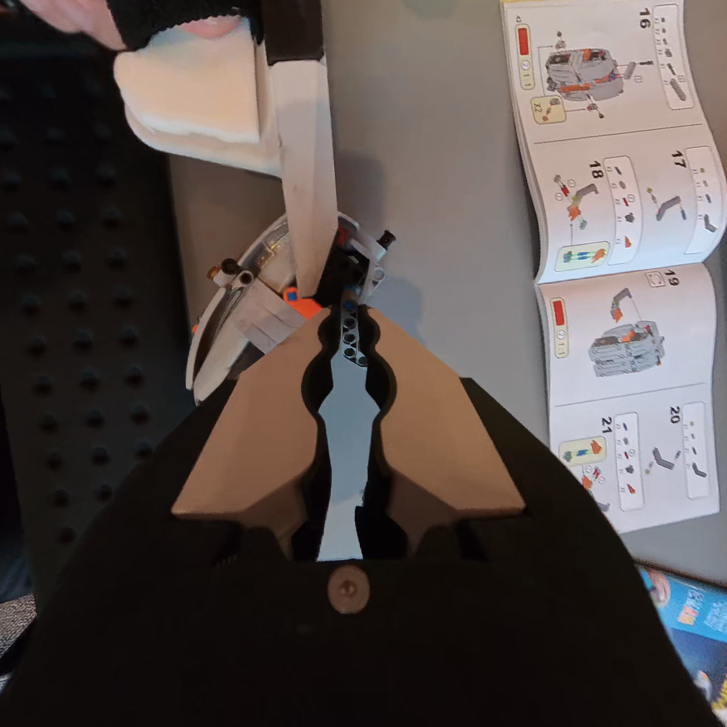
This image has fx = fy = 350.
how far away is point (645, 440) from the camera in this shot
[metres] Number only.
0.262

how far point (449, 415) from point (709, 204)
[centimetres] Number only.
27.1

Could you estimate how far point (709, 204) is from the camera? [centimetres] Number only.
22.6

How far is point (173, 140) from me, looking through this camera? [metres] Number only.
0.099

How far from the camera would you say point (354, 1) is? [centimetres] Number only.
20.4

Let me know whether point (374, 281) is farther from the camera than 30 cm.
No

